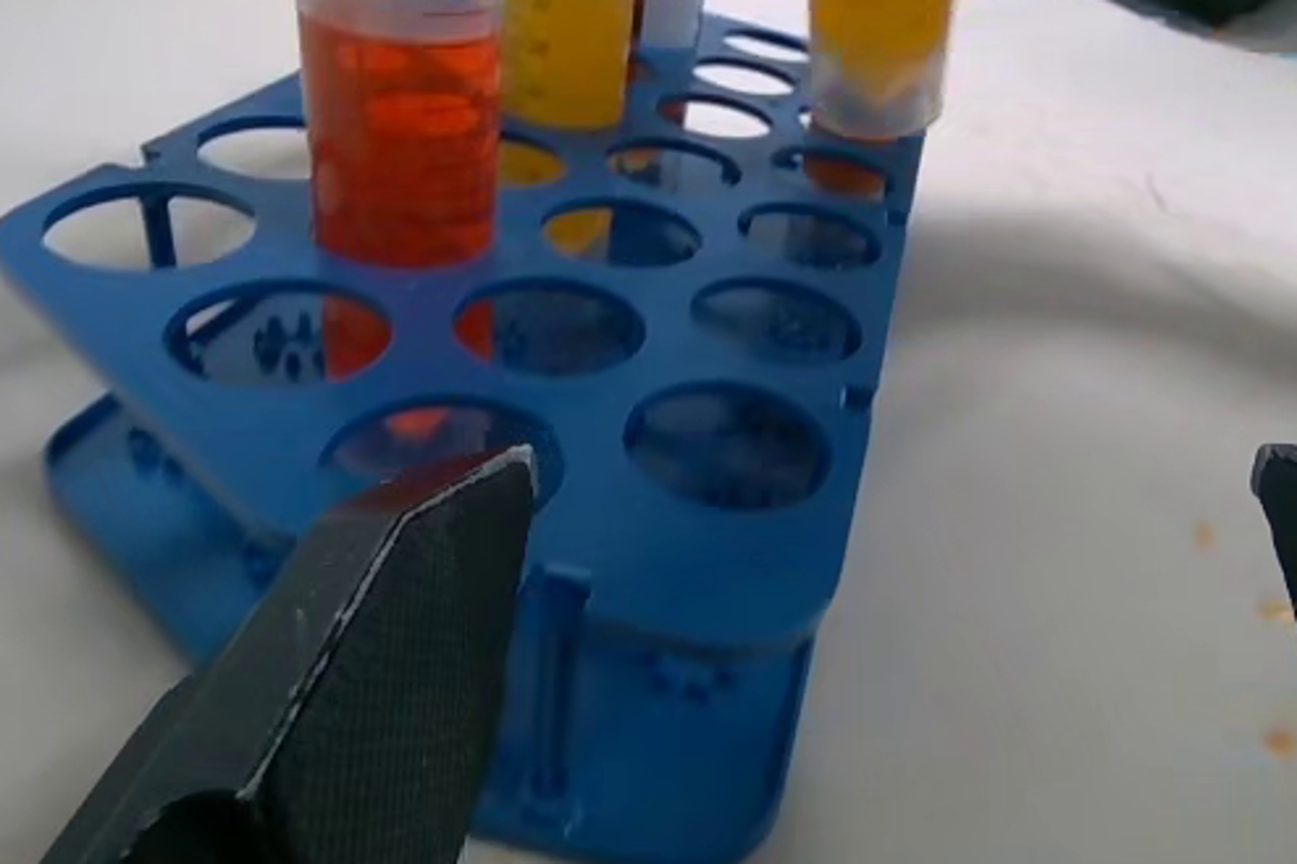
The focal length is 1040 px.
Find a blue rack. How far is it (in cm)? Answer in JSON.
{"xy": [686, 374], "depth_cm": 15.2}
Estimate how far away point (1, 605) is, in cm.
15.0
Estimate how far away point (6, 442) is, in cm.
17.5
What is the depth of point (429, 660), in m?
0.076
